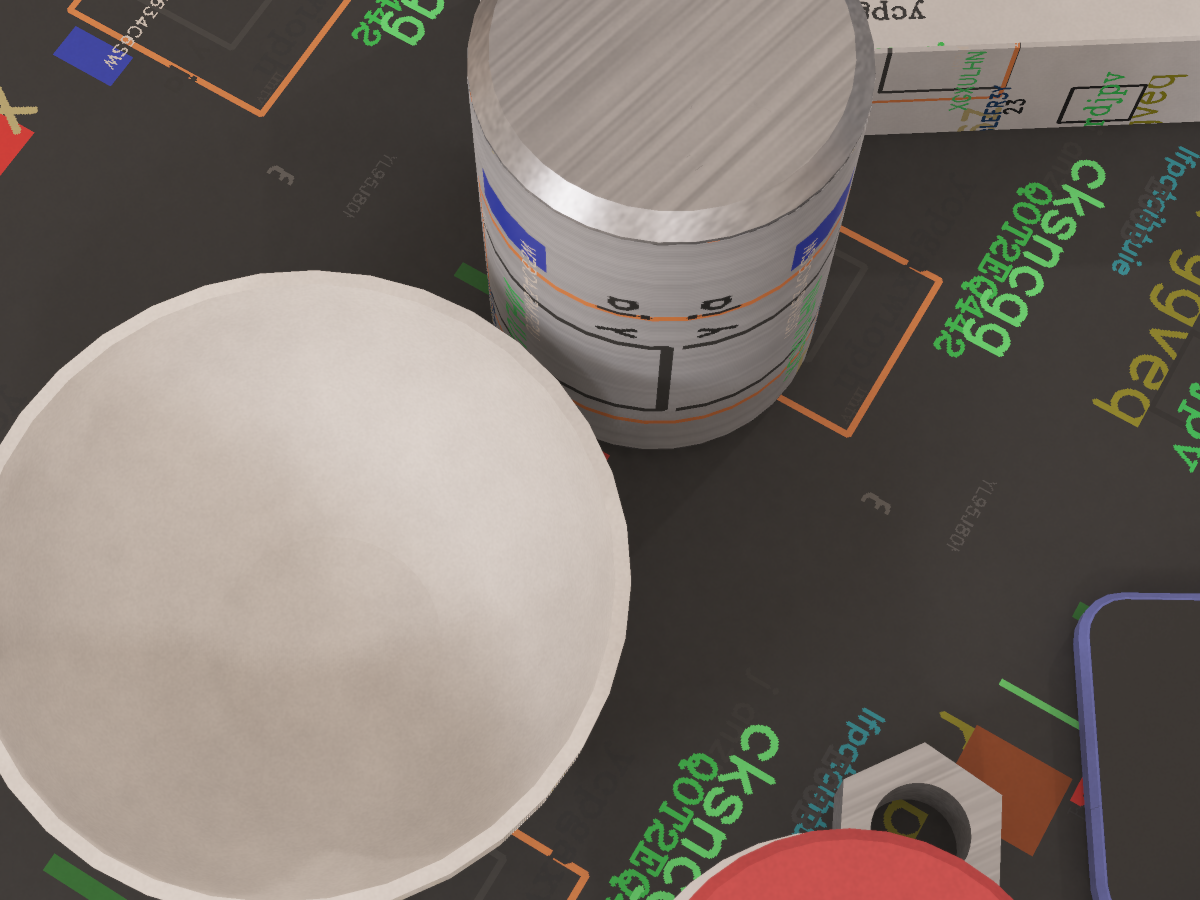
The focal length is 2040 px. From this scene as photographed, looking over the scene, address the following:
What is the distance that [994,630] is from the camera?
1.447 feet

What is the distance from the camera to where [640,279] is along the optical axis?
37.0cm

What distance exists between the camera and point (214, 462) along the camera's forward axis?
437 millimetres

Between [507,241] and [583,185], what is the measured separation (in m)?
0.039

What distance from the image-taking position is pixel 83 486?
41.9 cm

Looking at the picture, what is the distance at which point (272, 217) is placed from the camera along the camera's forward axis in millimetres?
475

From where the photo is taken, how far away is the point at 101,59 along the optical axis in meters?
0.490

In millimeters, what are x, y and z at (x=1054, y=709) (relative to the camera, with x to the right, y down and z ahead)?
(97, 55, 435)

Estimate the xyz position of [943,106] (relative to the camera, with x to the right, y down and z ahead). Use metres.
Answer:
(0.080, -0.080, 0.472)

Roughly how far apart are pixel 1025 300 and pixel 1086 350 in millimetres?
18

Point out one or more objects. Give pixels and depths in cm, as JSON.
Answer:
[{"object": "can", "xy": [666, 196], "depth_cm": 35.4}]

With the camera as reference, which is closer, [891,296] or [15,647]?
[15,647]

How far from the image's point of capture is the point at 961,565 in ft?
1.464

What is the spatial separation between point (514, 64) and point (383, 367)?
0.290ft

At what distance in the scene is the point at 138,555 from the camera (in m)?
0.432

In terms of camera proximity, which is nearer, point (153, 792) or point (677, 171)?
point (677, 171)

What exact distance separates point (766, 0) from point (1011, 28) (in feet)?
0.338

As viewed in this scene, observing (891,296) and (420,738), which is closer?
(420,738)
